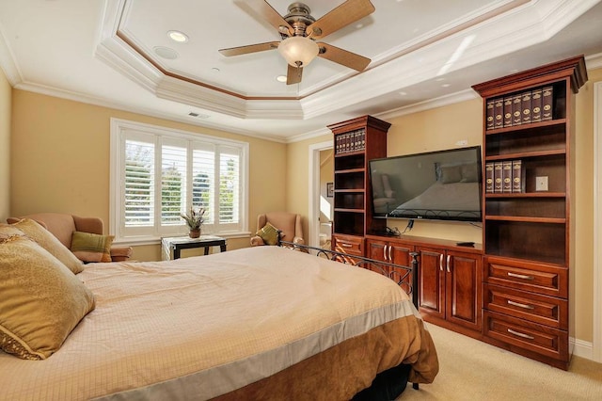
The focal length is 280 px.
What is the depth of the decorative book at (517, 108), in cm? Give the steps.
Endpoints: (517, 95), (517, 125)
True size ≈ 28.4 cm
Size in the image = 125 − 95 = 30 px
Depth = focal length × true size ÷ size in the image = 280 × 28.4 ÷ 30 = 265.1 cm
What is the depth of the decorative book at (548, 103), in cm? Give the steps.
Endpoints: (547, 86), (547, 120)
True size ≈ 29.8 cm
Size in the image = 120 − 86 = 34 px
Depth = focal length × true size ÷ size in the image = 280 × 29.8 ÷ 34 = 245.4 cm
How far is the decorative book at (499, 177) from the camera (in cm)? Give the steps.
Endpoints: (498, 161), (498, 193)
True size ≈ 30.7 cm
Size in the image = 193 − 161 = 32 px
Depth = focal length × true size ÷ size in the image = 280 × 30.7 ÷ 32 = 268.6 cm
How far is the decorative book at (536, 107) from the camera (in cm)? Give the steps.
Endpoints: (537, 89), (536, 122)
True size ≈ 29.8 cm
Size in the image = √((537 − 536)² + (122 − 89)²) = 33 px
Depth = focal length × true size ÷ size in the image = 280 × 29.8 ÷ 33 = 252.8 cm
